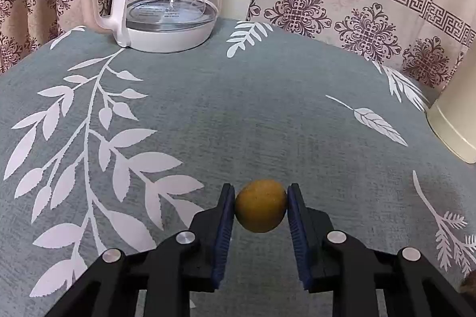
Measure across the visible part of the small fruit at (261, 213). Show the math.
True span ≈ 2.8 cm
Endpoints: (261, 179), (261, 233)
Span in the image = 233 - 179 = 54 px
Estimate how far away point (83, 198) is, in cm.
12.7
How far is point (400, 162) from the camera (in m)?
0.227
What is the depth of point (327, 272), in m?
0.066
